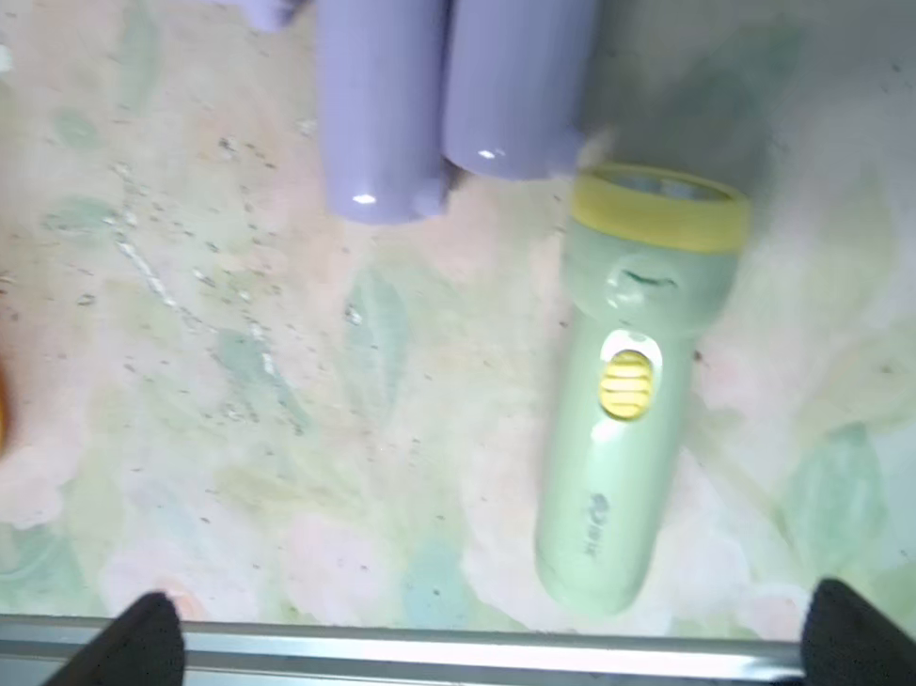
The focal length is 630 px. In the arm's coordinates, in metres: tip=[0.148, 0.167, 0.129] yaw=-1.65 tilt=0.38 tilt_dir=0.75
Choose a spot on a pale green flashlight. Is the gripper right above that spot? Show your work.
Pale green flashlight: pixel (659, 227)
Going straight down, the gripper lands at: (566, 385)
Offset right in the picture ≈ 0.023 m
Offset up in the picture ≈ 0.044 m
Picture right, in the arm's axes = (cos(yaw), sin(yaw)) = (cos(-1.65), sin(-1.65)) = (-0.079, -0.997)
Picture up, in the arm's axes = (-sin(yaw), cos(yaw)) = (0.997, -0.079)
Move = offset right * picture right + offset up * picture up = 0.023 * (-0.079, -0.997) + 0.044 * (0.997, -0.079) = (0.042, -0.026) m
New position = tip + move = (0.148, 0.167) + (0.042, -0.026) = (0.190, 0.141) m
Distance to move = sqrt(0.042^2 + (-0.026)^2) = 0.049 m
Lined up (within 0.02 m)? 0.049 >= 0.02, so no
